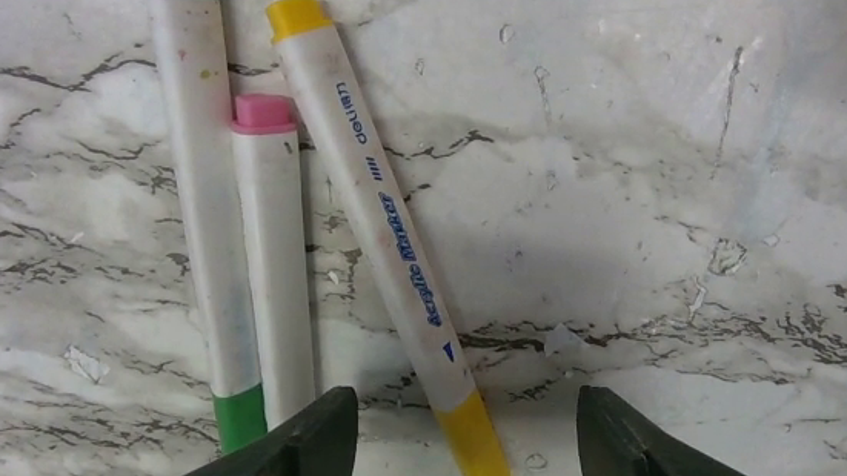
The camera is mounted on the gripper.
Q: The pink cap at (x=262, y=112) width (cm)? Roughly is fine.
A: 1 cm, roughly.
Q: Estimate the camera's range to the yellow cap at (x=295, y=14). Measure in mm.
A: 112 mm, roughly.
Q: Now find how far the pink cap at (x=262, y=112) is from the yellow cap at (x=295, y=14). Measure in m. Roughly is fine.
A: Somewhere around 0.02 m.
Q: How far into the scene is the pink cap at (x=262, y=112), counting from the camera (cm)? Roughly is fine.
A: Roughly 12 cm from the viewpoint.
